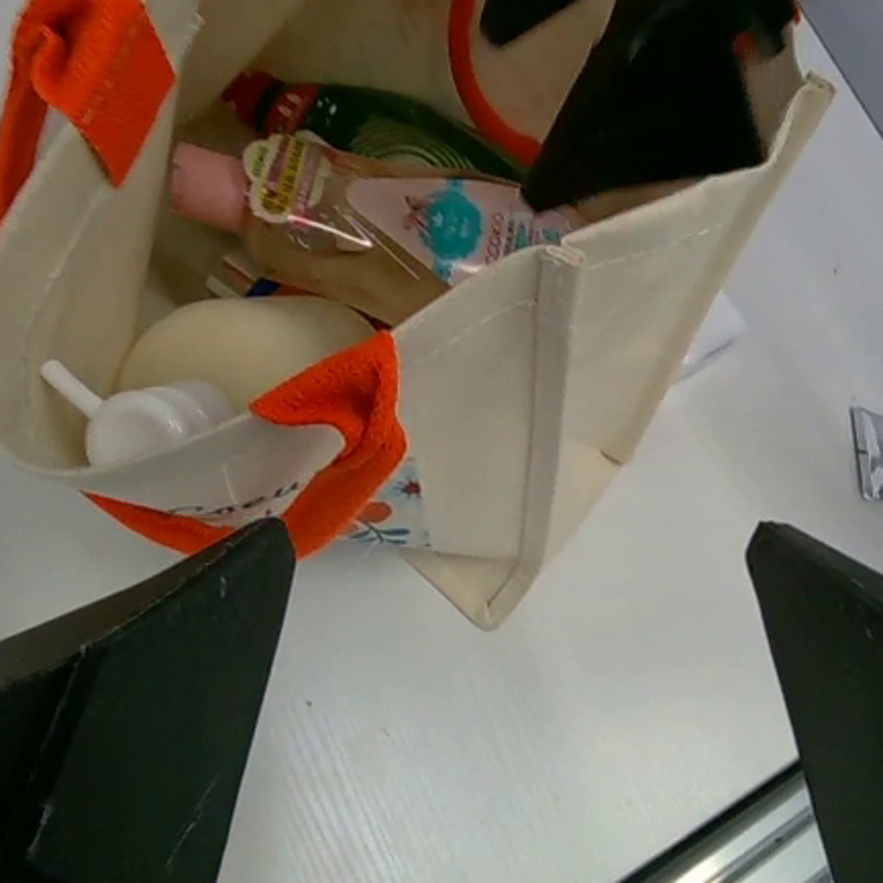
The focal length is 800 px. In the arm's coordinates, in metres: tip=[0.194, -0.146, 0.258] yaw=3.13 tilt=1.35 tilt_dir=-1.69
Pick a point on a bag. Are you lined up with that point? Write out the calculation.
Bag: at (457, 441)
Spot straight below the gripper: (301, 708)
Error right in the picture ≈ 0.022 m
Error up in the picture ≈ 0.076 m
Picture right, in the arm's axes = (cos(yaw), sin(yaw)) = (cos(3.13), sin(3.13)) = (-1.000, 0.012)
Picture up, in the arm's axes = (-sin(yaw), cos(yaw)) = (-0.012, -1.000)
Move = error right × picture right + error up × picture up = 0.022 × (-1.000, 0.012) + 0.076 × (-0.012, -1.000) = (-0.023, -0.076) m
New position = tip + move = (0.194, -0.146) + (-0.023, -0.076) = (0.171, -0.222) m
Length of the move = √((-0.023)² + (-0.076)²) = 0.079 m
Lined up (within 0.02 m)? 0.079 ≥ 0.02, so no
